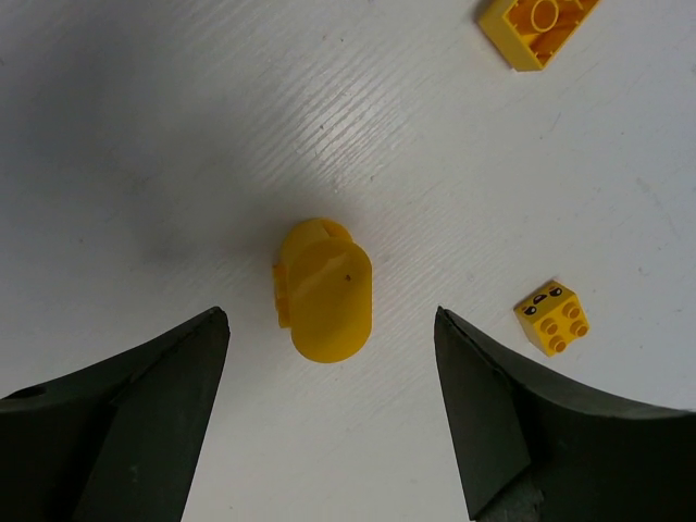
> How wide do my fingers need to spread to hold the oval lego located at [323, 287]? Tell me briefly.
Looks like 44 mm.
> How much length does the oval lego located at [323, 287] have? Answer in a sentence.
I'd guess 69 mm.
